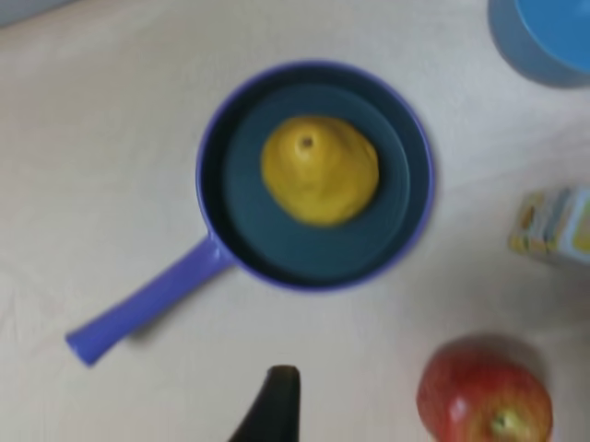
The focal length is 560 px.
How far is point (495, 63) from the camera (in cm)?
38.5
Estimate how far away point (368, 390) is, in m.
0.383
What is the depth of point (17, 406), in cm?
36.6
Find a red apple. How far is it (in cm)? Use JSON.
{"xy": [477, 396], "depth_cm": 31.9}
